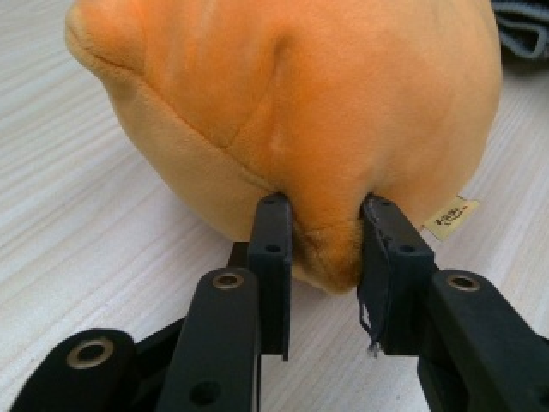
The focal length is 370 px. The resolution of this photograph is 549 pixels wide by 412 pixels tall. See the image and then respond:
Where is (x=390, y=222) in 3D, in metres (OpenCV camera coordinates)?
(0.027, 0.004, 0.084)

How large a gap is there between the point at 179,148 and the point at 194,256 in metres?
0.063

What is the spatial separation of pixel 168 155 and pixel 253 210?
26mm

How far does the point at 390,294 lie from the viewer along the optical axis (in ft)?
0.246

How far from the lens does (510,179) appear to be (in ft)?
0.626

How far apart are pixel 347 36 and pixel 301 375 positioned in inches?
4.32

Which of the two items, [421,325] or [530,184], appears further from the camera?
[530,184]

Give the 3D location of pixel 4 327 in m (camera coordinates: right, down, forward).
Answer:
(-0.096, 0.043, 0.136)

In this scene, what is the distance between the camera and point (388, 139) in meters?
0.090

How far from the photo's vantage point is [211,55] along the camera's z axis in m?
0.097

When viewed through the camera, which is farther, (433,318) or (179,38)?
(179,38)

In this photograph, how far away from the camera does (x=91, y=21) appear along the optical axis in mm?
82

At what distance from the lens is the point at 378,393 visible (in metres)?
0.128

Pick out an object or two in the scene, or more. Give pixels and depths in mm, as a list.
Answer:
- small cream sewn-in label [452,215]: 175 mm

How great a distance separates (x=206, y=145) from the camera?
0.096 m

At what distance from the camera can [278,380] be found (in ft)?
0.425

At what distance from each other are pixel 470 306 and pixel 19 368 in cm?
14.2

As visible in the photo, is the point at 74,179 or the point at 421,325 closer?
the point at 421,325
